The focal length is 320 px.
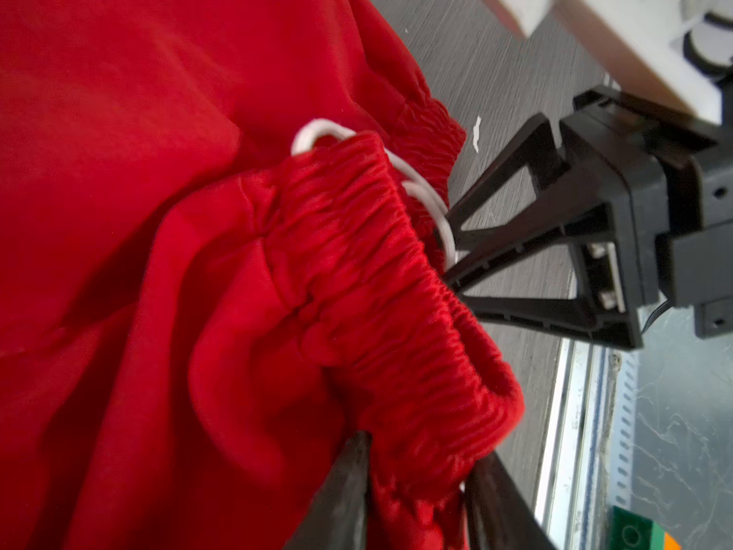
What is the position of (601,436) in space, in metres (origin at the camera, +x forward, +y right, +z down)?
(0.275, 0.219, 0.141)

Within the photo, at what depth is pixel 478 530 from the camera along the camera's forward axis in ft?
0.23

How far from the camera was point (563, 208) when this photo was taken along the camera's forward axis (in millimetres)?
103

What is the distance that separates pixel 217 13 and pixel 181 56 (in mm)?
25

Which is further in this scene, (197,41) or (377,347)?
(197,41)

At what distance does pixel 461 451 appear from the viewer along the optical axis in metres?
0.08

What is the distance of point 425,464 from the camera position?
3.03 inches

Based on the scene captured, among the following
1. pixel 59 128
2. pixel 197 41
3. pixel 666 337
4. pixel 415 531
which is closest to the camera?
pixel 415 531

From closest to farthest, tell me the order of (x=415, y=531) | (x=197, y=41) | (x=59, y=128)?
(x=415, y=531)
(x=59, y=128)
(x=197, y=41)

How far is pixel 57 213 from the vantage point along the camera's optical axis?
0.10 meters

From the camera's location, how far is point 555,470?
24.4 centimetres

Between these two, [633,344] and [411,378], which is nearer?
[411,378]

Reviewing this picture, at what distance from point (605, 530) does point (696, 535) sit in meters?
0.19

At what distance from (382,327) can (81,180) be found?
9.5 centimetres

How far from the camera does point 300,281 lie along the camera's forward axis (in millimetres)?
106

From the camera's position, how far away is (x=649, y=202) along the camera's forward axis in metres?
0.09

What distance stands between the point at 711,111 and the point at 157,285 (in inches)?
7.34

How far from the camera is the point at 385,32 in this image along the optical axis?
198 millimetres

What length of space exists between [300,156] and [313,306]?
1.84 inches

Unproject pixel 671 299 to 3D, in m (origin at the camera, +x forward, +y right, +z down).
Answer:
(0.098, 0.106, 0.008)

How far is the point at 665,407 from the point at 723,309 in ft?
1.17

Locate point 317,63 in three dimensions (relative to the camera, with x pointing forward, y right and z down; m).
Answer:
(0.161, -0.023, -0.097)

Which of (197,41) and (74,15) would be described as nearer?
(74,15)
